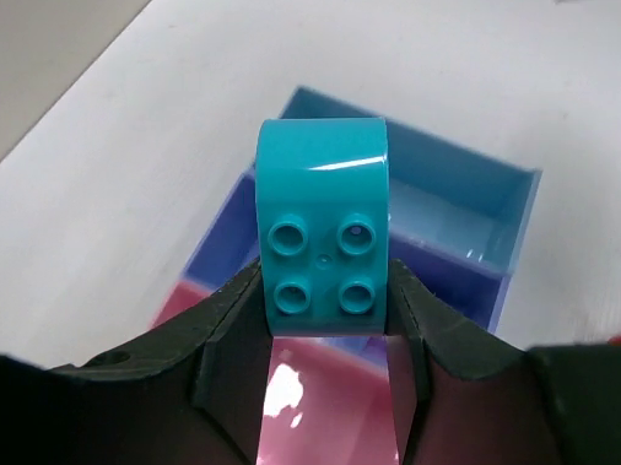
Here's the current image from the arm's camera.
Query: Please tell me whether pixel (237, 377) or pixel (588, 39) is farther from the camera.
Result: pixel (588, 39)
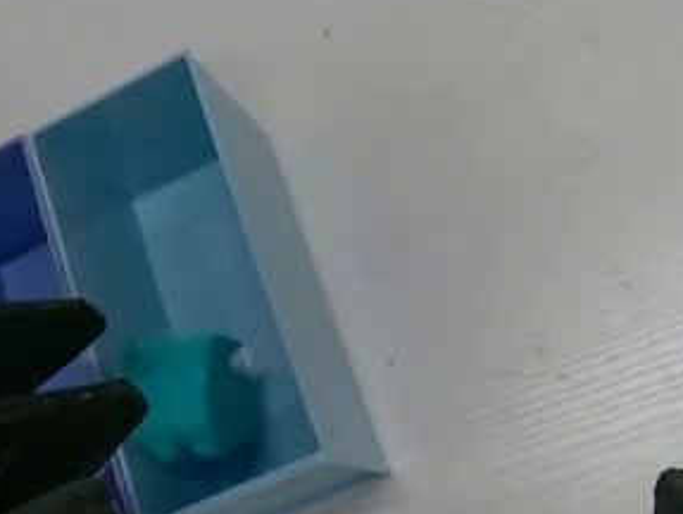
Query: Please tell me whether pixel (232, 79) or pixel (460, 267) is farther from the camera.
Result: pixel (232, 79)
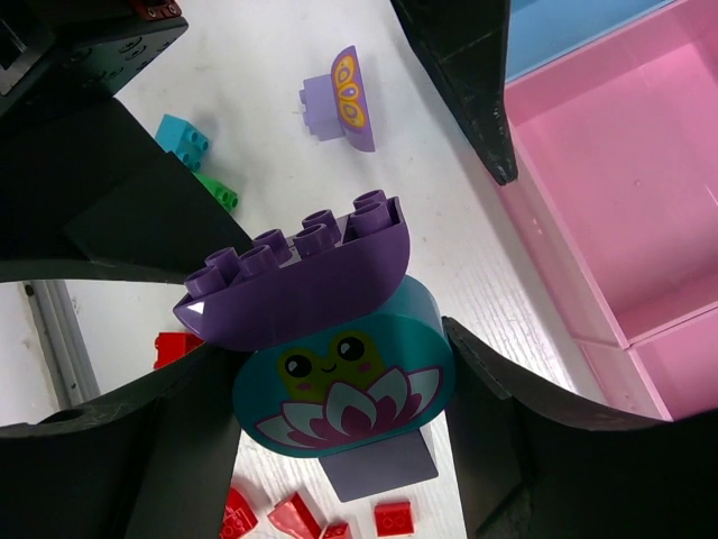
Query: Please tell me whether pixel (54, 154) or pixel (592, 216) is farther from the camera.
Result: pixel (592, 216)
